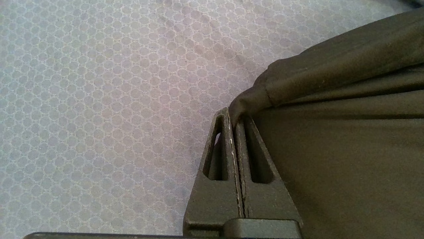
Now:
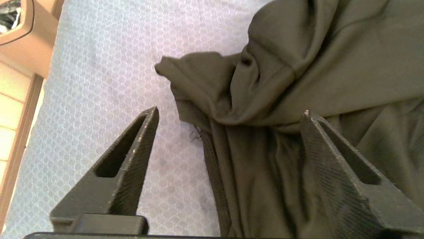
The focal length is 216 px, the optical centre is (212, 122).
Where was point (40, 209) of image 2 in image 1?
out of view
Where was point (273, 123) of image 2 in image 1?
moved
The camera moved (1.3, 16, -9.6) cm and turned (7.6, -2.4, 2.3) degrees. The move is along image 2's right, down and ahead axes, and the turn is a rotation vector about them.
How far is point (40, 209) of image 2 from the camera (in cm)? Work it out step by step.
Same point in image 1: out of view, so can't triangulate
Depth by eye ≈ 18.9 cm
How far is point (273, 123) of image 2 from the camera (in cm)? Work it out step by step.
Same point in image 1: it moved, so can't triangulate
Depth by eye ≈ 12.3 cm
